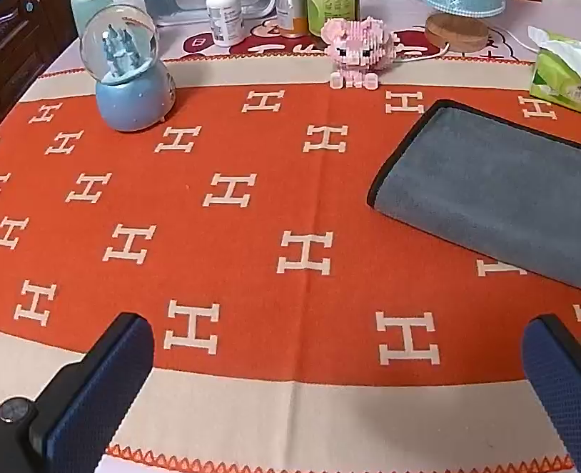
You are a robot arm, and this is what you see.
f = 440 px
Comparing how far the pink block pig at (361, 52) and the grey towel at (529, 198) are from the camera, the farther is the pink block pig.
